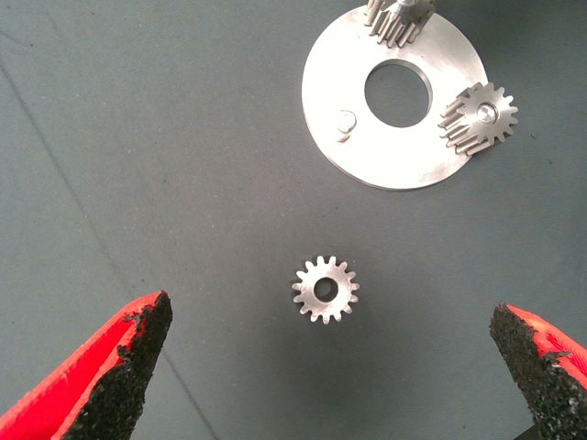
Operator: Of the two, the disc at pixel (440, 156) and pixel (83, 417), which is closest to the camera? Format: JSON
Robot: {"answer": "pixel (83, 417)"}
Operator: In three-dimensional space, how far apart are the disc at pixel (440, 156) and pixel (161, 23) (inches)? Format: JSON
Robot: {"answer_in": 8.5}
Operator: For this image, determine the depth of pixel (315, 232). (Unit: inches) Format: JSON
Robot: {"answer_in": 9.6}
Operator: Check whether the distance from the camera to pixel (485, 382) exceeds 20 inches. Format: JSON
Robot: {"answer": false}
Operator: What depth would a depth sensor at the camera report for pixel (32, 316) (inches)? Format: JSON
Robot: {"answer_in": 8.8}
